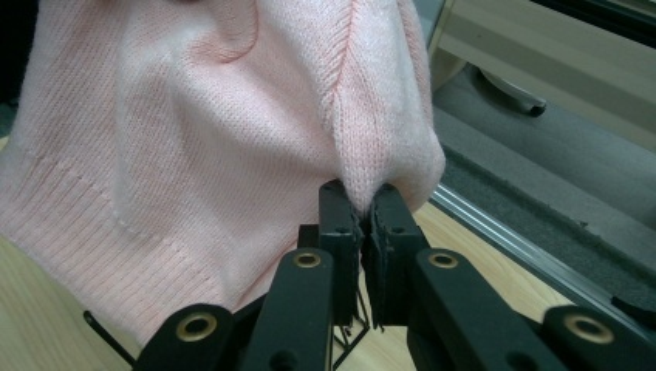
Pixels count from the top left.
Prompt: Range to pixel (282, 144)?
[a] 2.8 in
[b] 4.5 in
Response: b

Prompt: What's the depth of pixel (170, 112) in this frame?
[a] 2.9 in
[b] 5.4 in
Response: b

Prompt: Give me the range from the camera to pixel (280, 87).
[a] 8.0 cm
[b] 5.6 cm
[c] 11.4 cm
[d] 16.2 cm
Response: c

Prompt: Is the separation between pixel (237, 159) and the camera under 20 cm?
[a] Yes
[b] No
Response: a

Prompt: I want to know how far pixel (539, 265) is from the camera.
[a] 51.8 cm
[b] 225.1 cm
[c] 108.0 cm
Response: c

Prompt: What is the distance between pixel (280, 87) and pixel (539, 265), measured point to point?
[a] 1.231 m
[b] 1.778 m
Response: a

